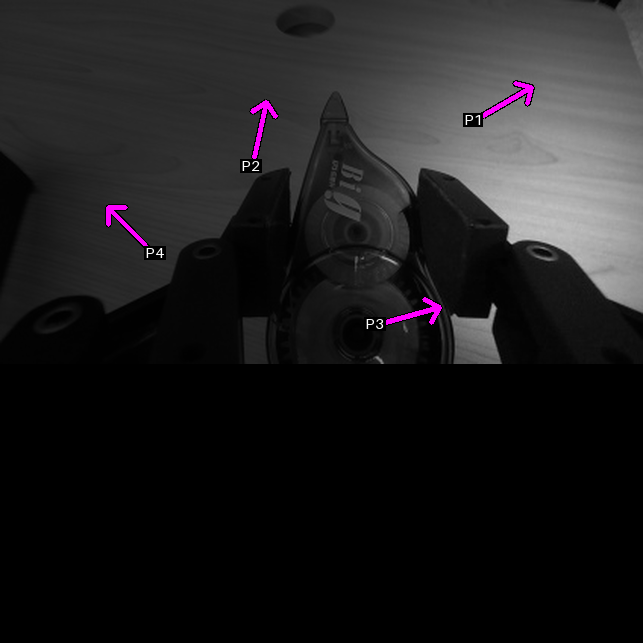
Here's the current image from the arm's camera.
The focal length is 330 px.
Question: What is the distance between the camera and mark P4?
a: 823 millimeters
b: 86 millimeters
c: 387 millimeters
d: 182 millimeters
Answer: d: 182 millimeters

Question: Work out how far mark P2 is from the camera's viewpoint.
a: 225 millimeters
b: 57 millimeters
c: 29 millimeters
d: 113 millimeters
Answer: a: 225 millimeters

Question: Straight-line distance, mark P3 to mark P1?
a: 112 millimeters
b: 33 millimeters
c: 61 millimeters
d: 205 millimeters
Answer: d: 205 millimeters

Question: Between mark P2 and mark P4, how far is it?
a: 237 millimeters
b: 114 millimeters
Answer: b: 114 millimeters

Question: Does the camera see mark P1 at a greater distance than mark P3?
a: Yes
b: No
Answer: a: Yes

